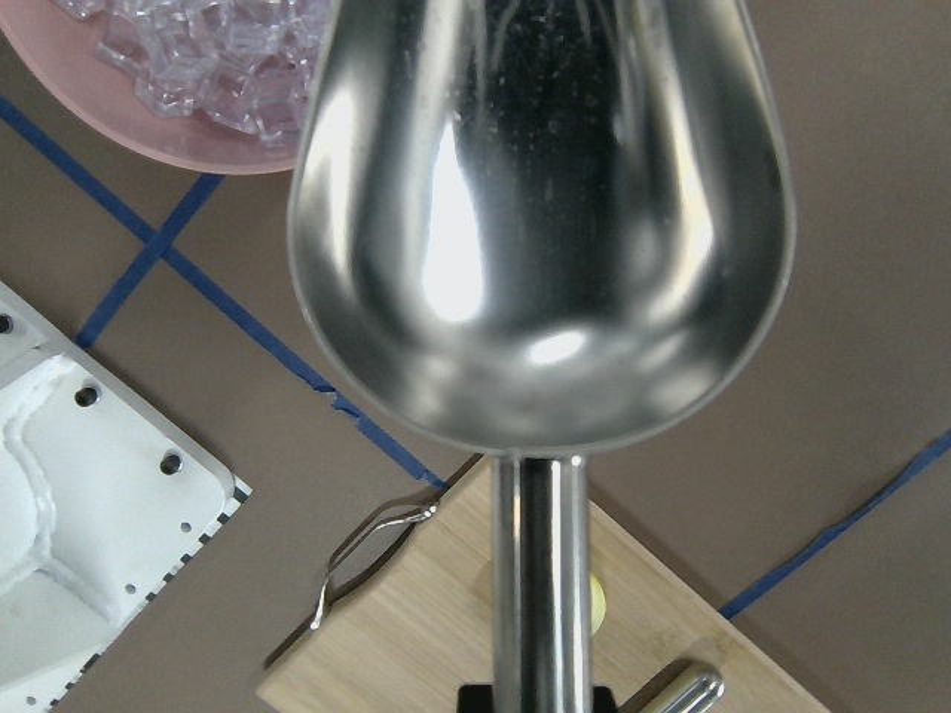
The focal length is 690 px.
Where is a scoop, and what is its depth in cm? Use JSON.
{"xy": [543, 199], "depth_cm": 12.3}
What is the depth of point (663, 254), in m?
0.13
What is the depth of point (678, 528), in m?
0.41
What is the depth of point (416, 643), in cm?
41.9
